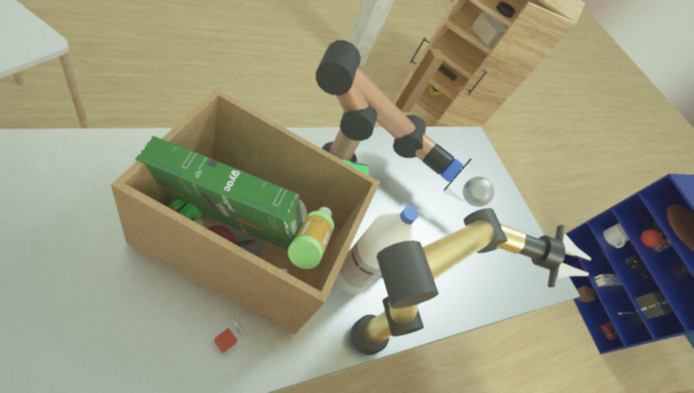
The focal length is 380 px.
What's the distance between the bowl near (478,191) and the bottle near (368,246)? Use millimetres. Around 449 mm.
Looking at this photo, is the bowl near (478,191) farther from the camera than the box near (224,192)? Yes.
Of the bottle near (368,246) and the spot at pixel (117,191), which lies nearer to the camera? The spot at pixel (117,191).
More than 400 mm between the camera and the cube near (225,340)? Yes.
